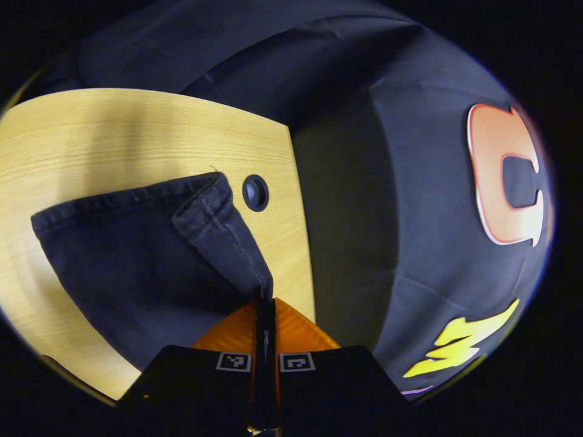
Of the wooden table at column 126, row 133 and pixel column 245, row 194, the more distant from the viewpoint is pixel column 245, row 194.
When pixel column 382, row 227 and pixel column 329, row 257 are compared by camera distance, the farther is pixel column 329, row 257.
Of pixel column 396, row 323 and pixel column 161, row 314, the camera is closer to pixel column 161, row 314.
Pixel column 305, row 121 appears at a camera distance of 33.0 cm.
